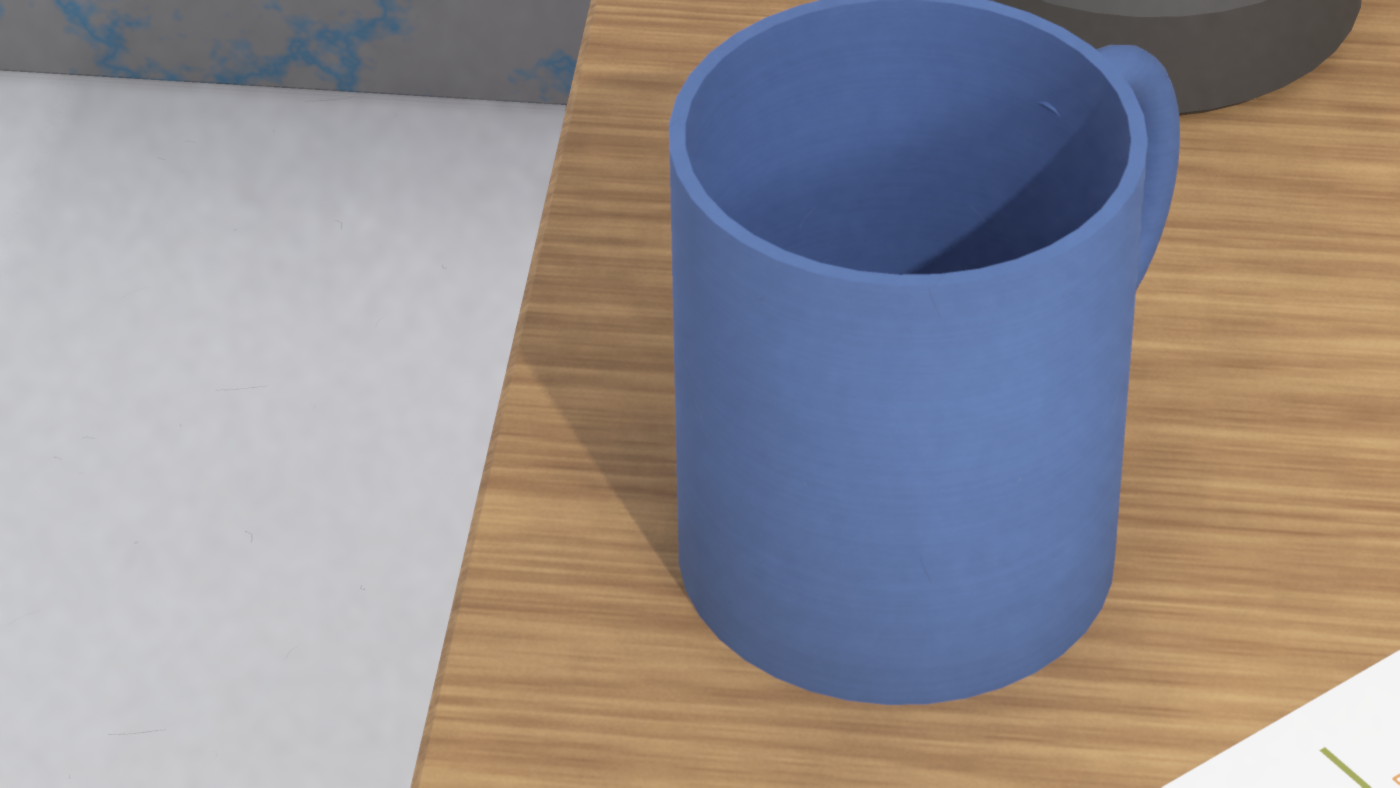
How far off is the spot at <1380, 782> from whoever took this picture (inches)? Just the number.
29.7
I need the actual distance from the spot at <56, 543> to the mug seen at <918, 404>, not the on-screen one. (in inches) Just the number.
46.2
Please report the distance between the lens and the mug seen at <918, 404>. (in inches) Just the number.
28.3
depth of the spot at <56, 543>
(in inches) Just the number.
72.6
